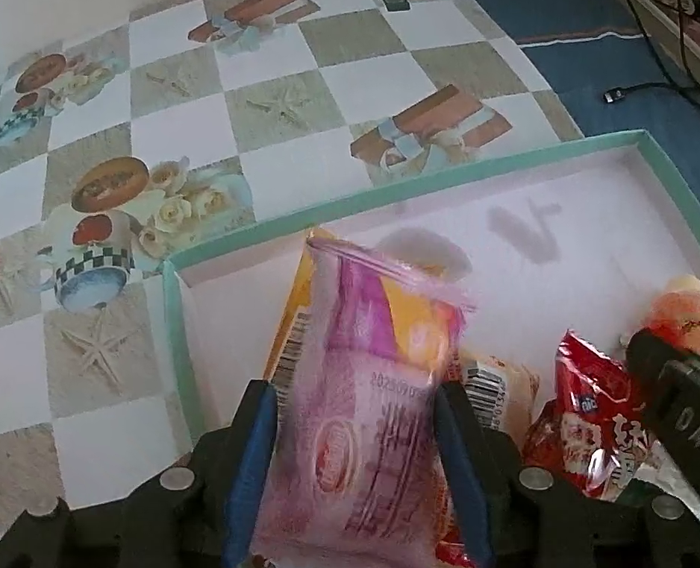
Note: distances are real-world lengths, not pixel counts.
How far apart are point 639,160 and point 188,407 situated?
294 mm

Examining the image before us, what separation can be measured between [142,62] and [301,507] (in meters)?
0.33

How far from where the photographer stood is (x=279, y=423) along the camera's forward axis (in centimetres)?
11.0

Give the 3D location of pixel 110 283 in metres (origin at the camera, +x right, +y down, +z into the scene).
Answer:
(-0.128, 0.000, 0.222)

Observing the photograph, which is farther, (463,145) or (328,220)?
(463,145)

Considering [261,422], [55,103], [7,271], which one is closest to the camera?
[261,422]

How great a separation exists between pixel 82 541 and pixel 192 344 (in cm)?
14.0

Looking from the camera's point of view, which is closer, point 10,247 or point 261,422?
point 261,422

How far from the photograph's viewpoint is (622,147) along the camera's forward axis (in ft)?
0.79

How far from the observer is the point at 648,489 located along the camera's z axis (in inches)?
5.93

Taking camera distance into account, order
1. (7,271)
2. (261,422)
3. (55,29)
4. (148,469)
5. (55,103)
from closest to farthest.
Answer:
(261,422)
(148,469)
(7,271)
(55,103)
(55,29)

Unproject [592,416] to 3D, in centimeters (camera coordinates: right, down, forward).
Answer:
(7.7, 4.2, 12.7)

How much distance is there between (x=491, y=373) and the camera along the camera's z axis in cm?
16.3

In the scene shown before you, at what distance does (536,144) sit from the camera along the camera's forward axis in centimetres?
26.4

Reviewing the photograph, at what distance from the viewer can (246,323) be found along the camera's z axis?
0.21m

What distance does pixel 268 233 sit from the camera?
20.8 cm

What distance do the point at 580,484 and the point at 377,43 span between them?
0.30 m

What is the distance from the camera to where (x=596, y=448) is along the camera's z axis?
121 mm

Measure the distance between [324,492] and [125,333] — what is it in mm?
155

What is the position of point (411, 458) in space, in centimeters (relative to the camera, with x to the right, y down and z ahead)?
(1.5, 4.3, 10.7)

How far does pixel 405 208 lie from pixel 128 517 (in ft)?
0.64

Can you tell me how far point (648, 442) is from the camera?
12.9cm

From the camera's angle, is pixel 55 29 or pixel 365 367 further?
pixel 55 29
